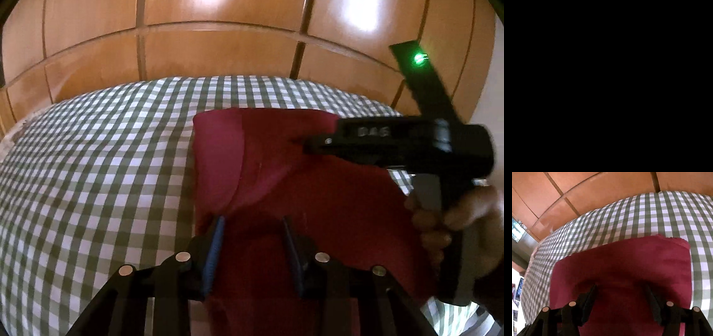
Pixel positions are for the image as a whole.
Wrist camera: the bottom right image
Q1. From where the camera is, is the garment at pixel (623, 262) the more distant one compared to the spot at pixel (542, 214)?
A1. No.

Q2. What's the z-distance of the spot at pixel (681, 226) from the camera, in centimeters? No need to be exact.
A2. Around 15 centimeters.

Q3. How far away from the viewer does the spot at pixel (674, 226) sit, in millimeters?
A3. Around 157 millimeters.

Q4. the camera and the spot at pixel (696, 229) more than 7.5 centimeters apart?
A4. Yes.

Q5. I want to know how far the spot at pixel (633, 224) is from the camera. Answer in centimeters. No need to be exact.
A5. Around 21 centimeters.

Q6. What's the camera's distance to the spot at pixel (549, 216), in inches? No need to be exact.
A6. Around 22 inches.

